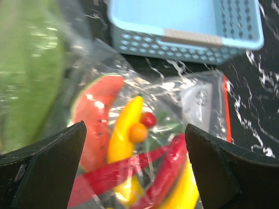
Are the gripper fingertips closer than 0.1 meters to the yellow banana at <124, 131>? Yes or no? yes
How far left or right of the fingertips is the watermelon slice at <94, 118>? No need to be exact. 0.05 meters left
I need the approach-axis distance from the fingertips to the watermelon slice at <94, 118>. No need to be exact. around 0.05 meters
